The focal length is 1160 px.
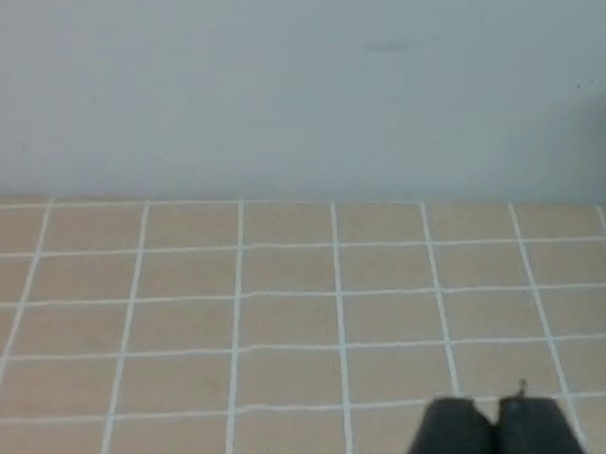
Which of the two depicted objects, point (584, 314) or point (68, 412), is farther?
point (584, 314)

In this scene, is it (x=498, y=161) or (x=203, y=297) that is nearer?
(x=203, y=297)

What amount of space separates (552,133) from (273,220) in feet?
0.500

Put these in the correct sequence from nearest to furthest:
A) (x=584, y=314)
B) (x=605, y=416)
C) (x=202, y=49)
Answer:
(x=605, y=416) → (x=584, y=314) → (x=202, y=49)

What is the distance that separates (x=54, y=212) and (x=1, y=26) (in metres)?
0.095

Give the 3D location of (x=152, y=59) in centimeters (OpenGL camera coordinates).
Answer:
(-7.3, 8.2, -58.4)

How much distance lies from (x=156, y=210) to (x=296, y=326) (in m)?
0.120

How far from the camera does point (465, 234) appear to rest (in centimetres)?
58.9

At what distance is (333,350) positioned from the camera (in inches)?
20.20

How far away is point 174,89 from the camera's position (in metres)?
0.593

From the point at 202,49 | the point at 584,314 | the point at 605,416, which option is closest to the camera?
the point at 605,416

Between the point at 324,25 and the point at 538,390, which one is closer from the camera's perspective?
the point at 538,390

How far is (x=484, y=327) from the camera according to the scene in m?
0.525

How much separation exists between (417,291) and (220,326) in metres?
0.093

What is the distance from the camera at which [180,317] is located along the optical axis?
53.6cm

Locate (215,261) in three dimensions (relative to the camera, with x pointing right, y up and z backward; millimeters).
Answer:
(-41, -17, -572)

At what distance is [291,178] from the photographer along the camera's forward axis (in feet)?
2.033

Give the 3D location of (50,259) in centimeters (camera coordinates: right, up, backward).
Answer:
(-11.8, -1.5, -57.6)

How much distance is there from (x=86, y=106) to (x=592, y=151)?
10.25 inches

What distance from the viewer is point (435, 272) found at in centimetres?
56.1

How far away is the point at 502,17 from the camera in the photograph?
0.562m

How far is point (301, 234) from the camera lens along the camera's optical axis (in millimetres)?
590

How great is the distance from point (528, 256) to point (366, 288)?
0.281ft
